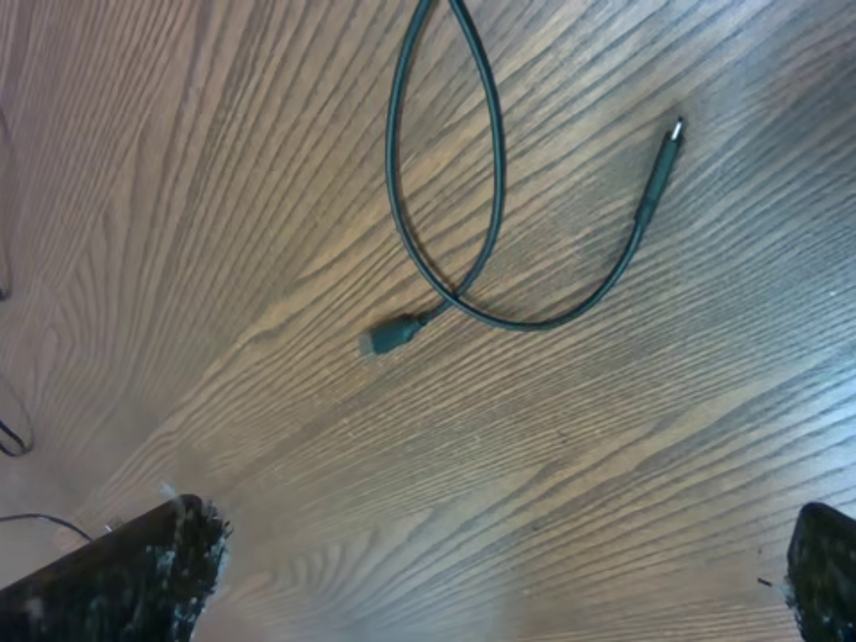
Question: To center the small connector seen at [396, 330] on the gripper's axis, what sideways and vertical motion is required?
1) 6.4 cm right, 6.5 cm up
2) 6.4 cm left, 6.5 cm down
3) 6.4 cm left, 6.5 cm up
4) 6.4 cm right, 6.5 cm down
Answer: 2

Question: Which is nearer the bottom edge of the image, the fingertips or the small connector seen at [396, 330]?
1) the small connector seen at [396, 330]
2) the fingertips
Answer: 2

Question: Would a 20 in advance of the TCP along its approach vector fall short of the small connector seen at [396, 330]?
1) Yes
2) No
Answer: 2

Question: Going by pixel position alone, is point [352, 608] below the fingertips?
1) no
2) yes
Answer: 2

